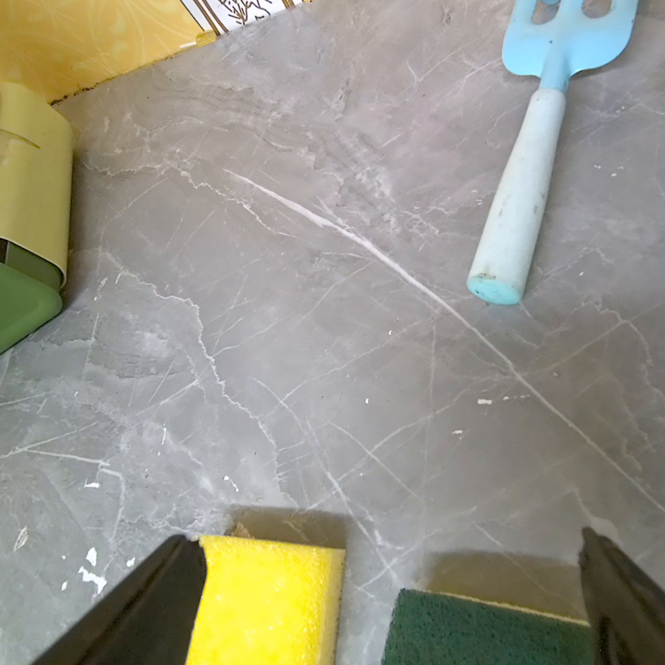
[request] If the gripper moved left, as seen from its wrist camera, would that carry it toward the yellow sponge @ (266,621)?
[reply] Yes
[request] If the yellow sponge slid straight toward the gripper, which way would it move across this image, left or right?
[reply] Right
